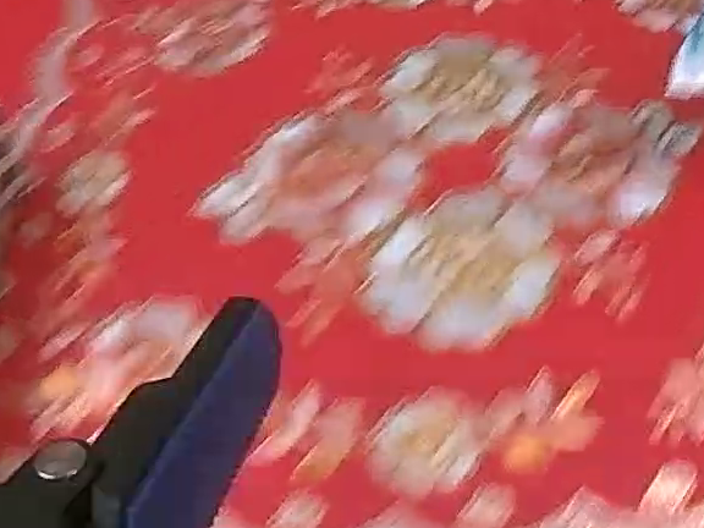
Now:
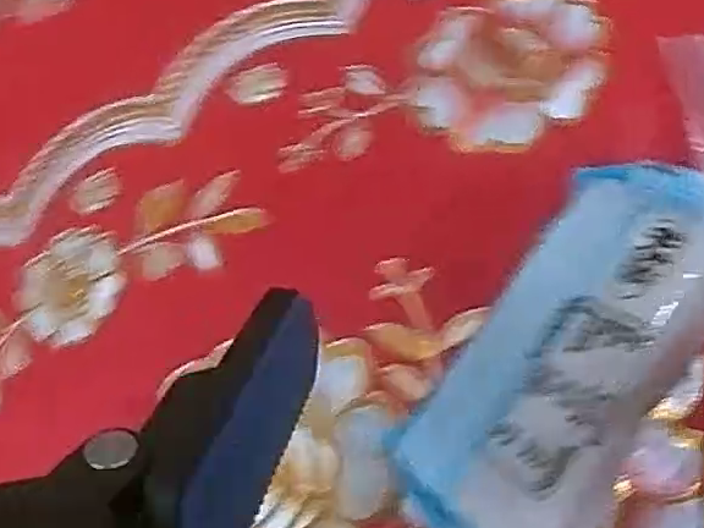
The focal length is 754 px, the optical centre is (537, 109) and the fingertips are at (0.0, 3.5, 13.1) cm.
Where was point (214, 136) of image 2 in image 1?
out of view
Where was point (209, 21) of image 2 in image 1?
out of view
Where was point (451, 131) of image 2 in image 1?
[630, 13]
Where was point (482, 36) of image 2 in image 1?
out of view
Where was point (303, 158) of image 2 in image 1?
out of view
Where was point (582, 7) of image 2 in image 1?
out of view
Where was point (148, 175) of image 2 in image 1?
out of view
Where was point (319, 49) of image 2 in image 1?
out of view
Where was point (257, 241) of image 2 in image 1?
[511, 9]
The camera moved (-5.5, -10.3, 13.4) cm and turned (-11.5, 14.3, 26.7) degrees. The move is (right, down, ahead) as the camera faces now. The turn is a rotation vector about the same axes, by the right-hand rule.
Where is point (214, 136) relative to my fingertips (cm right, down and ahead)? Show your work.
Same point in image 1: out of view, so can't triangulate
Depth by eye ≈ 16.7 cm
Right of the camera ≈ -7.7 cm
Down from the camera ≈ 0.6 cm
Offset = (right, down, depth) − fingertips = (-7.7, 0.6, 16.7) − (0.0, 3.5, 13.1) = (-7.7, -2.9, 3.6) cm
Between the fingers? no
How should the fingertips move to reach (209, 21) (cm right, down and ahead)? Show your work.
Same point in image 1: out of view, so can't triangulate
Depth by eye ≈ 18.4 cm
Right of the camera ≈ -8.6 cm
Down from the camera ≈ -2.3 cm
Offset = (right, down, depth) − fingertips = (-8.6, -2.3, 18.4) − (0.0, 3.5, 13.1) = (-8.6, -5.8, 5.3) cm
Between the fingers? no
